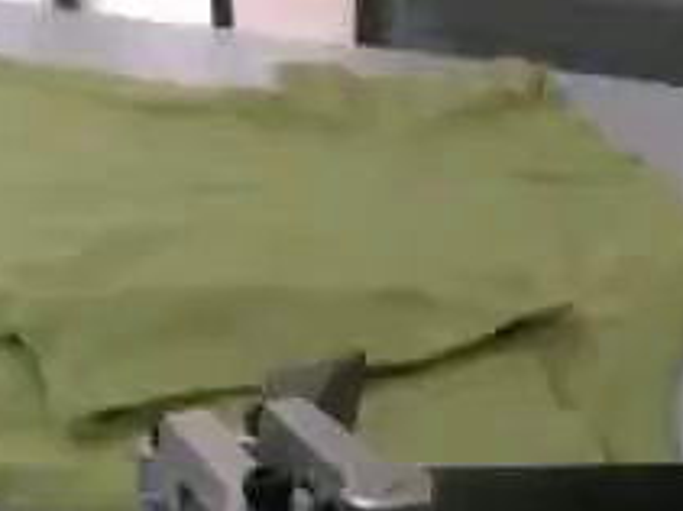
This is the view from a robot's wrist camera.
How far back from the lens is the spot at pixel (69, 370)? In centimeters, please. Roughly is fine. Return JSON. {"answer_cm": 35}
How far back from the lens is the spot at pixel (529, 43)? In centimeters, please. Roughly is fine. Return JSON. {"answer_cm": 149}
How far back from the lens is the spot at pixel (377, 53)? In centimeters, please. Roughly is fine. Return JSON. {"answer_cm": 63}
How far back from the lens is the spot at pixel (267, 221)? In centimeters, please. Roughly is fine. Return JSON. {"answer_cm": 44}
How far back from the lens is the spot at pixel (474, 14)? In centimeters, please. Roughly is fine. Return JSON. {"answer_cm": 150}
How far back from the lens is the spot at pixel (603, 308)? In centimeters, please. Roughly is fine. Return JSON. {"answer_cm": 37}
